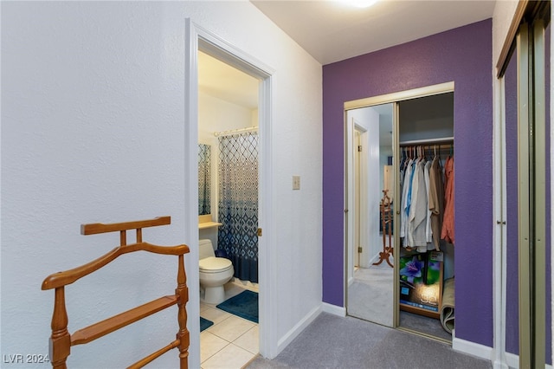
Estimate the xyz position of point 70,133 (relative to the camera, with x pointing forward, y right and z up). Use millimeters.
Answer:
(936, -740, 181)

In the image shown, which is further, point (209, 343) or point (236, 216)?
point (236, 216)

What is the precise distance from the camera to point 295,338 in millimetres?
2154

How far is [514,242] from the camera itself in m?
1.41

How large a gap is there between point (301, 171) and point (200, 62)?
1.44 metres

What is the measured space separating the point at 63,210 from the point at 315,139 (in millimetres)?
1999

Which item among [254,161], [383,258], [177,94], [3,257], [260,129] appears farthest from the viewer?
[254,161]

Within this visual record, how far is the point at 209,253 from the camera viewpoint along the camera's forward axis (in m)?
3.13

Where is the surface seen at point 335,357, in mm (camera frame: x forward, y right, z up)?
(1895, 424, -1253)

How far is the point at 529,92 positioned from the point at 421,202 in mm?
1270

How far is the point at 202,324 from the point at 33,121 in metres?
2.12

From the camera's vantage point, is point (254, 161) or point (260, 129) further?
point (254, 161)

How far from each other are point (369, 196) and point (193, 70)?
6.13 ft

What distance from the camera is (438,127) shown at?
7.23 feet

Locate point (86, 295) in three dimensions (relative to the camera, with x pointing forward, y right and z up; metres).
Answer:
(0.98, -0.71, -0.42)

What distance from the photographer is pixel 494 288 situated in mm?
1793

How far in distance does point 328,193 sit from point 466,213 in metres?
1.11

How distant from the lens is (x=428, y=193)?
2275mm

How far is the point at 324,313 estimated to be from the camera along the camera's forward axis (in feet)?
8.39

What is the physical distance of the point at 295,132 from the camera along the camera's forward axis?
2191 millimetres

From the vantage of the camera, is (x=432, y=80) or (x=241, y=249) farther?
(x=241, y=249)

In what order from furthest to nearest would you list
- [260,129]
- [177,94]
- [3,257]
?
1. [260,129]
2. [177,94]
3. [3,257]

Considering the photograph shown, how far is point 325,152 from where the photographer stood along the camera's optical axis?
2.60 m
